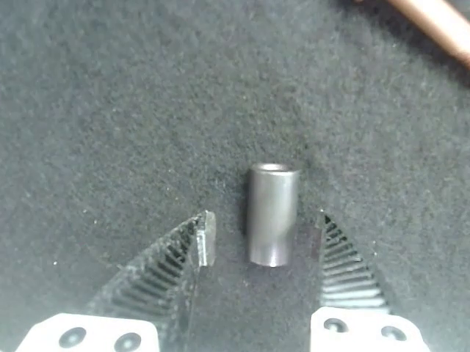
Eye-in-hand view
Depth to the copper bolt at pixel (440, 17), please. Use m.
0.119 m
The dark grey sleeve at pixel (272, 214) width? Use m.
0.019 m
How long would the dark grey sleeve at pixel (272, 214) be if I held it up to a ruler? Use m.
0.041 m
